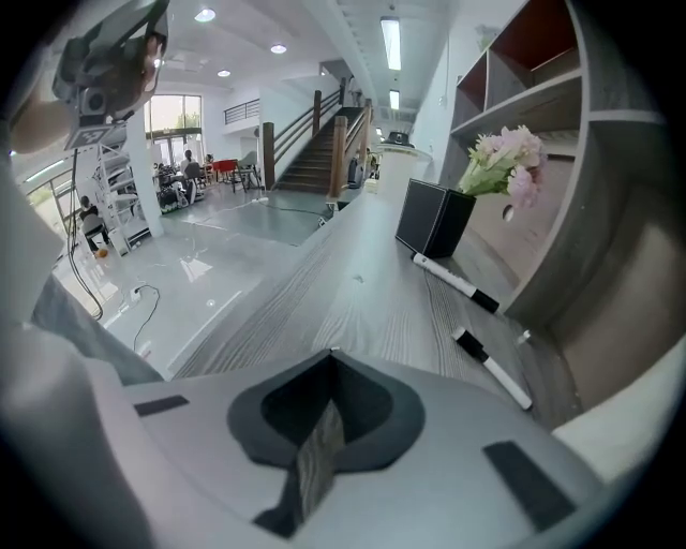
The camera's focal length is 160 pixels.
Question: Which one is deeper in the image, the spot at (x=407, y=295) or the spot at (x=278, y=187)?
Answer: the spot at (x=278, y=187)

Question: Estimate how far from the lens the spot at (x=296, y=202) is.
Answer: 2.12m

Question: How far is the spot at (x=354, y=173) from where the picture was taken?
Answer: 3.20m

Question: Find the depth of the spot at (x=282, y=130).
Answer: 2.52m

